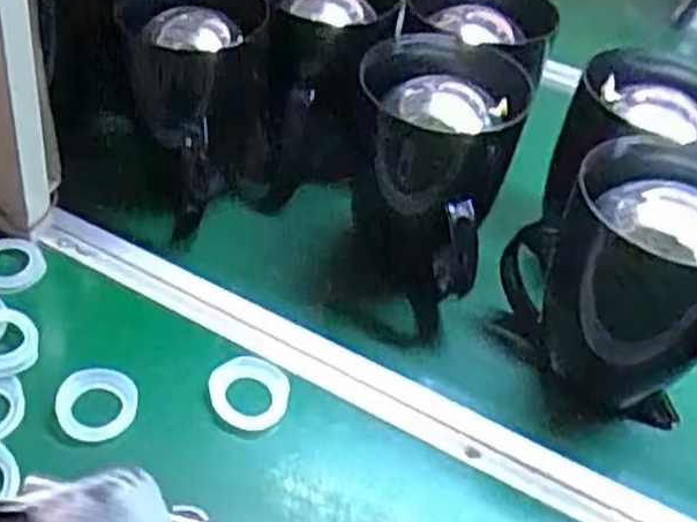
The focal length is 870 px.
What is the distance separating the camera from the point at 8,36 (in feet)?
1.944

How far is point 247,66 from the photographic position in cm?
73.5

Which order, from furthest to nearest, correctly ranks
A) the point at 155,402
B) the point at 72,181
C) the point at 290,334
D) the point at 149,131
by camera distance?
1. the point at 72,181
2. the point at 149,131
3. the point at 290,334
4. the point at 155,402

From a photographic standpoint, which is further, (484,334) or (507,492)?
(484,334)

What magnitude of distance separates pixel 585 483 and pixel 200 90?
0.448m

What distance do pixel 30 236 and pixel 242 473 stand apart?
280mm

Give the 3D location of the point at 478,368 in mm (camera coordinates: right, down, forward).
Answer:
(102, 86, 732)

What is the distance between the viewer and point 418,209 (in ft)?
2.624

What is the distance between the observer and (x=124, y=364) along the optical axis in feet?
2.138

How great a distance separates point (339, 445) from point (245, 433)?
7.0 cm

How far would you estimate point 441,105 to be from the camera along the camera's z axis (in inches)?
27.76

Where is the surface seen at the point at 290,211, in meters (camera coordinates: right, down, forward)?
(-0.058, -0.049, 0.866)

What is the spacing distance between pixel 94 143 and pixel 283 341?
30.1cm

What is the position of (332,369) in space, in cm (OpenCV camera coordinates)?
(-1.3, 8.6, 70.6)

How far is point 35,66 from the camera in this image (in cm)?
61.6

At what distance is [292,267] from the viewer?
0.901 metres

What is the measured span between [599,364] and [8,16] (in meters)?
0.501

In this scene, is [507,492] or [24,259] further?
[24,259]

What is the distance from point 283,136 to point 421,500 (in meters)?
0.364

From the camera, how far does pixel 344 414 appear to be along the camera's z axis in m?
0.683

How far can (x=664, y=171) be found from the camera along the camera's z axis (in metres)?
0.660

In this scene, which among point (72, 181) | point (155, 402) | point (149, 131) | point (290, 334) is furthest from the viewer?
point (72, 181)
